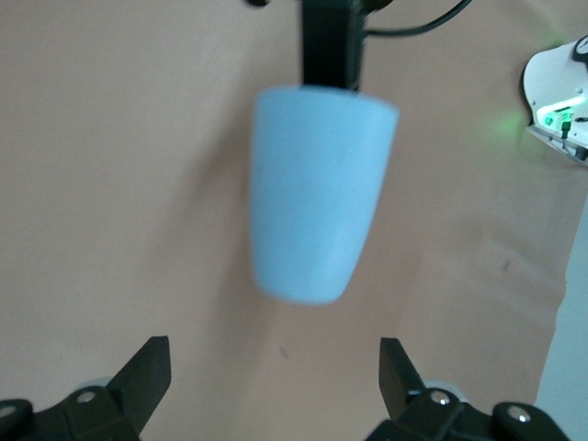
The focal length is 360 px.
the spot at x=197, y=366 to the spot at x=213, y=88 dist (millimetres) = 399
the spot at x=220, y=211 to the spot at x=256, y=188 dist (millimetres) = 255
the spot at x=417, y=224 to the spot at x=160, y=141 dist (millimetres) = 435
depth to the spot at x=213, y=88 (millimetres) = 521
camera depth of the spot at x=256, y=188 (millimetres) = 274
depth order the spot at x=417, y=224 vs the spot at x=197, y=366 - farther = spot at x=417, y=224
camera depth of the spot at x=546, y=408 (millimetres) = 696
camera depth of the spot at x=220, y=211 (millimetres) = 516
